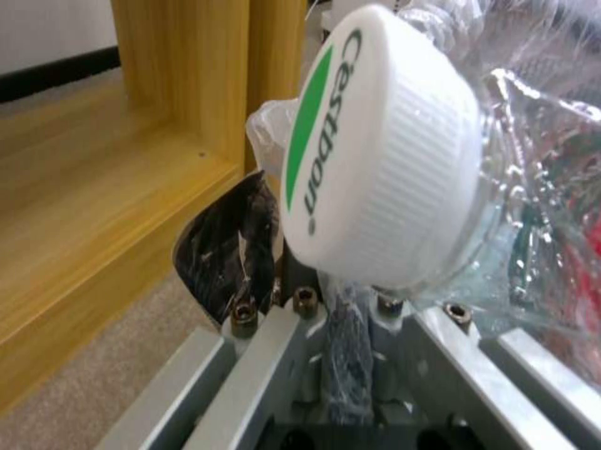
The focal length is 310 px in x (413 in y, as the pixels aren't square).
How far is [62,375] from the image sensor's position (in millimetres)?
427

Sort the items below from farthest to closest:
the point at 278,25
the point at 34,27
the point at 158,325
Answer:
the point at 34,27, the point at 278,25, the point at 158,325

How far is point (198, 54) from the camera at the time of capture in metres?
0.592

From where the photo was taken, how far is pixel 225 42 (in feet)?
1.790

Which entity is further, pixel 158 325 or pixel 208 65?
pixel 208 65

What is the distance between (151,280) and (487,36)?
53.3 centimetres

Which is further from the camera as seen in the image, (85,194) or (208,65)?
(208,65)

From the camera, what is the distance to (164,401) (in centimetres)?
7.1

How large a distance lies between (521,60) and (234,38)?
0.482 m

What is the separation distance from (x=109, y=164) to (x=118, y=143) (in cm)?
5.5

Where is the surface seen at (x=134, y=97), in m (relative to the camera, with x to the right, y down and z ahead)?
(-0.385, -0.227, 0.709)

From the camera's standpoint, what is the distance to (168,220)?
507mm

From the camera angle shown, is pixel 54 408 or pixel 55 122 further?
pixel 55 122

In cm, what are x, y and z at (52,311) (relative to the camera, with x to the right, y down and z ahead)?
(-31.8, 8.2, 38.9)

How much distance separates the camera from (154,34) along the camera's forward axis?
631mm

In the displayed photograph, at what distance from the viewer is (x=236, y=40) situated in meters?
0.530

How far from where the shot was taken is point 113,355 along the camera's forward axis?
1.493 feet

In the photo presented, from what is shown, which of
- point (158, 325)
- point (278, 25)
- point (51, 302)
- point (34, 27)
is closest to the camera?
point (51, 302)

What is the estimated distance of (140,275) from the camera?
19.61 inches

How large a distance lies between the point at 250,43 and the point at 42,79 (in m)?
0.612

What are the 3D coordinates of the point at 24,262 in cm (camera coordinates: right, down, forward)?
(-37.5, 3.6, 41.2)

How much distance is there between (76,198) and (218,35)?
317 mm

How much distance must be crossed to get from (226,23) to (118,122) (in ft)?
0.965
